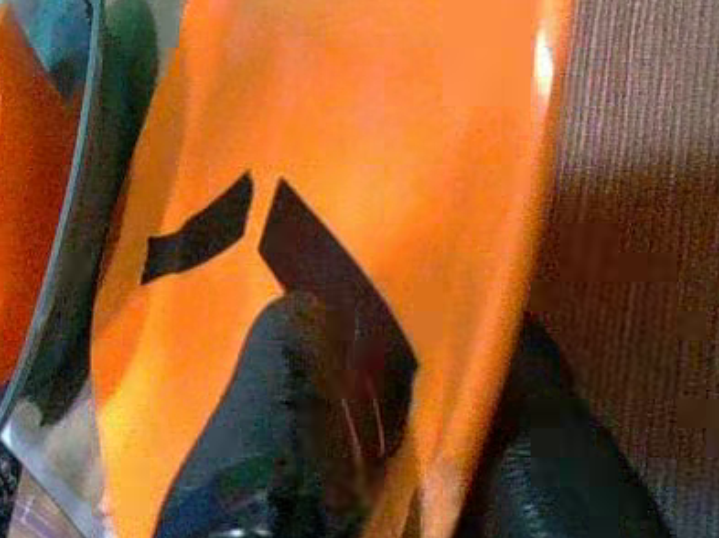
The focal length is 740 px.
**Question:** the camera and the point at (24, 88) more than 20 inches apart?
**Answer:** no

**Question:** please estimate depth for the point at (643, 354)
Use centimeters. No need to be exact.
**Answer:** 11

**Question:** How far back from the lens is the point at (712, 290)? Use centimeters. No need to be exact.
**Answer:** 10

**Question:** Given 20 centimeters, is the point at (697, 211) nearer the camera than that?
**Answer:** yes

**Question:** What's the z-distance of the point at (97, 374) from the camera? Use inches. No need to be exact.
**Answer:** 9

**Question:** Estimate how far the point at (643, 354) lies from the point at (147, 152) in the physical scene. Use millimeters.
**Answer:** 182

